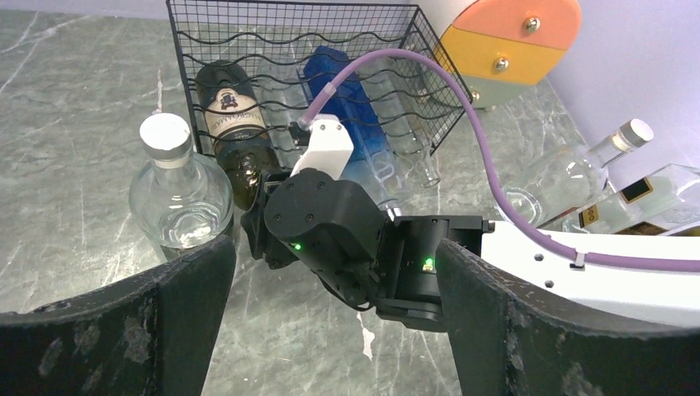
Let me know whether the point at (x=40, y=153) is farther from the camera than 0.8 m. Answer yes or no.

no

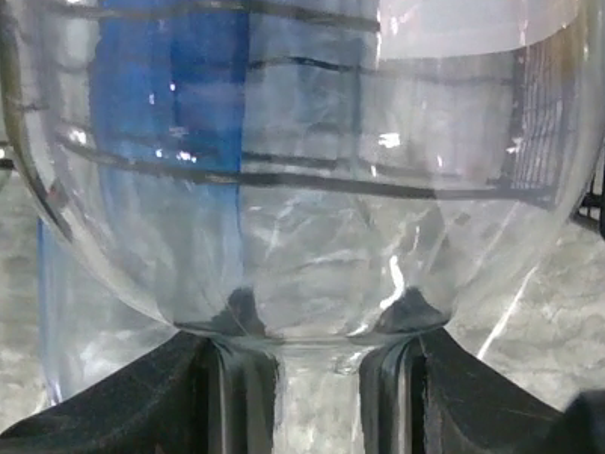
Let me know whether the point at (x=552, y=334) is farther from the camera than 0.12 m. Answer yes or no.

yes

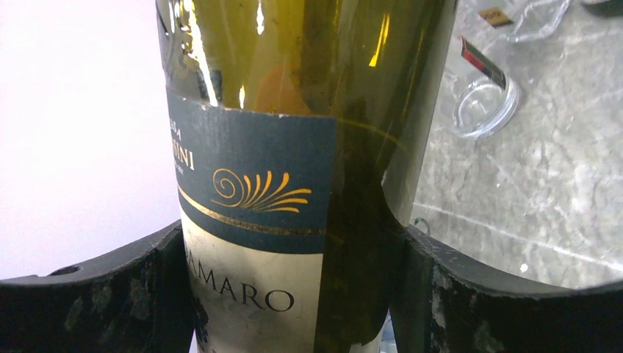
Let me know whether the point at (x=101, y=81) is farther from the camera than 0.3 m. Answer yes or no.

yes

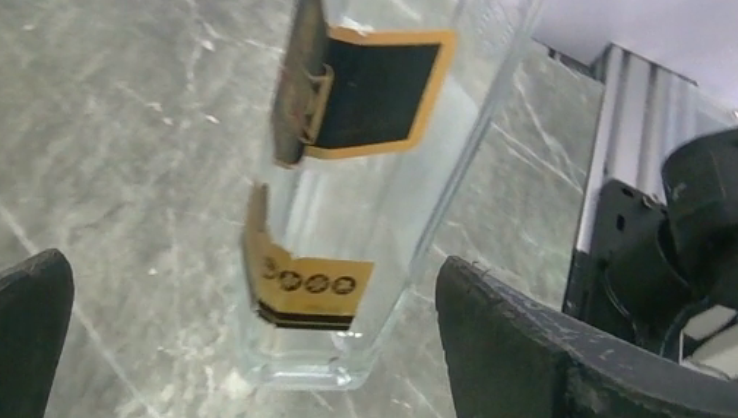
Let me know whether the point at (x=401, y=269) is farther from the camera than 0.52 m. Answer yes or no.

no

